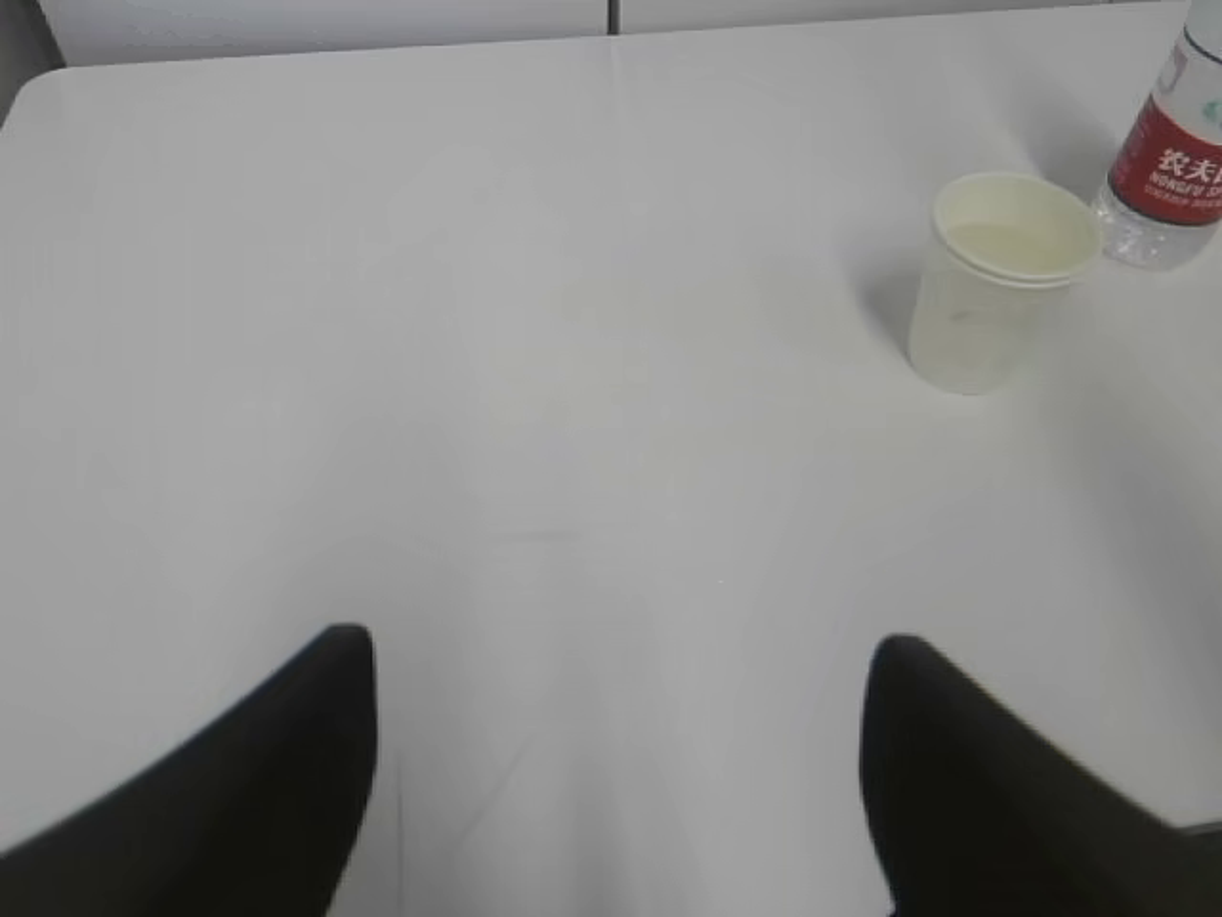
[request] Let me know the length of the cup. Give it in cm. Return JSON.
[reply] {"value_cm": 10.1}
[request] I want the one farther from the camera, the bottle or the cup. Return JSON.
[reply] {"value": "bottle"}
